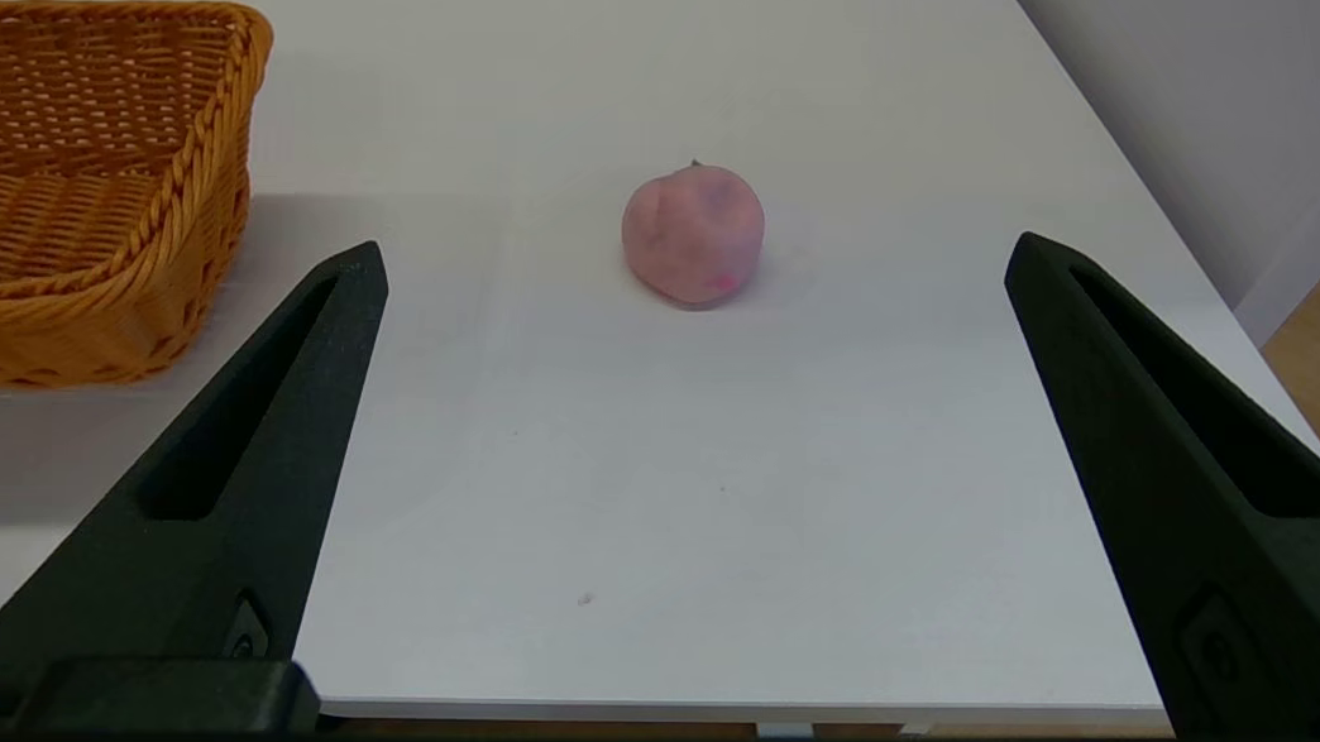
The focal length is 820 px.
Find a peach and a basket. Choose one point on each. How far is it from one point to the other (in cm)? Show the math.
Peach: at (690, 235), depth ≈ 36.5 cm
Basket: at (24, 180), depth ≈ 44.8 cm
Gap across the image ≈ 36.3 cm
Depth gap = 44.8 − 36.5 = 8.3 cm
Total distance = √(gap across the image² + depth gap²) = √(36.3² + 8.3²) = 37.2 cm
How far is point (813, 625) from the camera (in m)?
0.283
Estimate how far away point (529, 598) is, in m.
0.293
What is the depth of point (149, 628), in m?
0.064
